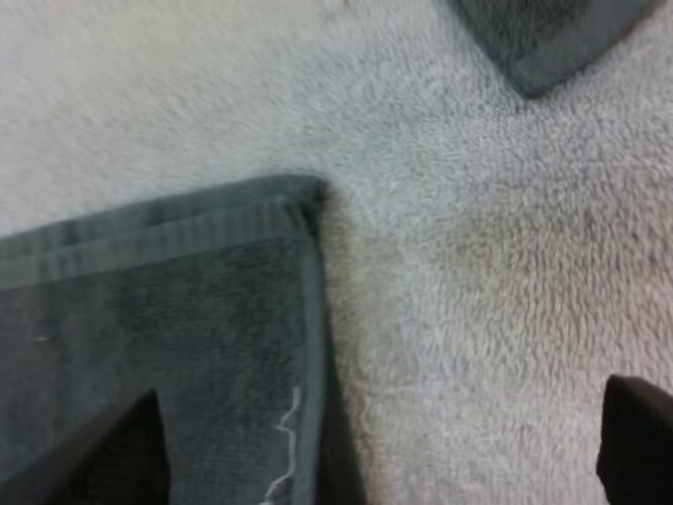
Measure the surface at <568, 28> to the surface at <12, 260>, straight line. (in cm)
27.1 centimeters
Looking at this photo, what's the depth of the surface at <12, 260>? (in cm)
31.6 centimeters
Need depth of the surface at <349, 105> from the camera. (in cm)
21.7 centimeters
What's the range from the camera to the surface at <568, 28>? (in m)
0.175 meters
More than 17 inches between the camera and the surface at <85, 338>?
nope
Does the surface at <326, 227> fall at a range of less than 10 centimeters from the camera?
nope
